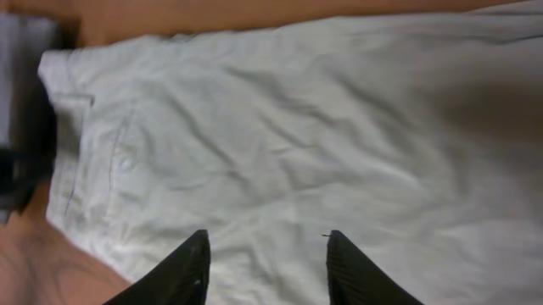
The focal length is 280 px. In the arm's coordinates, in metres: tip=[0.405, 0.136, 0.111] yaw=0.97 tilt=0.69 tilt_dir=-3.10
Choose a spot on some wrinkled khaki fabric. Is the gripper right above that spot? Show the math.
Wrinkled khaki fabric: pixel (296, 127)
Where the gripper would land: (342, 215)
Gap right in the picture ~ -0.034 m
Gap up in the picture ~ 0.068 m
Picture right, in the arm's axes = (cos(yaw), sin(yaw)) = (cos(0.97), sin(0.97)) = (0.565, 0.825)
Picture up, in the arm's axes = (-sin(yaw), cos(yaw)) = (-0.825, 0.565)
Move = gap right * picture right + gap up * picture up = -0.034 * (0.565, 0.825) + 0.068 * (-0.825, 0.565) = (-0.075, 0.010) m
Target = tip + move = (0.405, 0.136) + (-0.075, 0.010) = (0.330, 0.146) m
Distance to move = sqrt((-0.075)**2 + 0.010**2) = 0.076 m
Lined up (within 0.02 m)? 0.076 >= 0.02, so no
